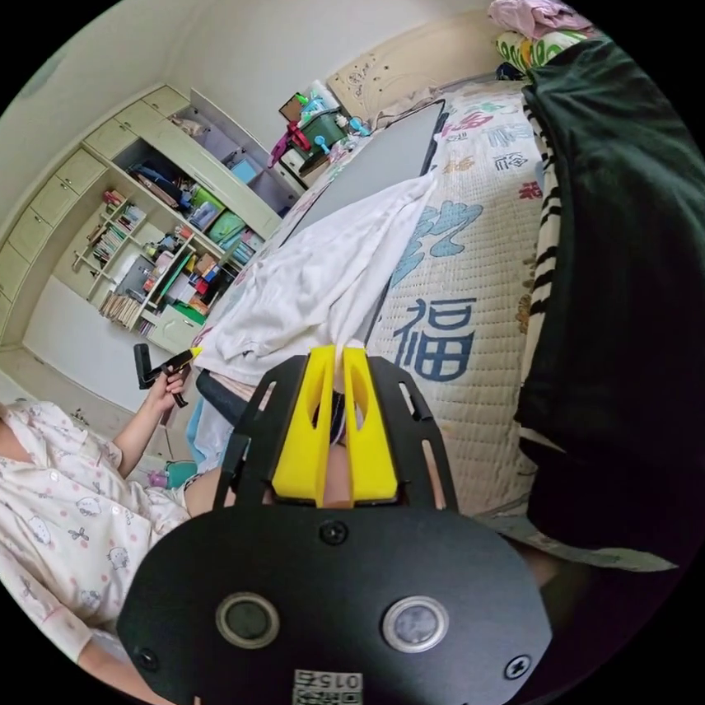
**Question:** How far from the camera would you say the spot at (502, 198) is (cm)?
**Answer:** Approx. 31.9 cm

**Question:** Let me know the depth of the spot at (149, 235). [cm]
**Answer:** Approx. 266.1 cm

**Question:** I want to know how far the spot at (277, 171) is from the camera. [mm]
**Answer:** Approx. 2653 mm

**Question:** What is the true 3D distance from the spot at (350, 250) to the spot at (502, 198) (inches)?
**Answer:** Approx. 12.8 in

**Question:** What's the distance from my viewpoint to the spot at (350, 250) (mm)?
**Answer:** Approx. 481 mm

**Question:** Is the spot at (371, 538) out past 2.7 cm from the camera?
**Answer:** Yes

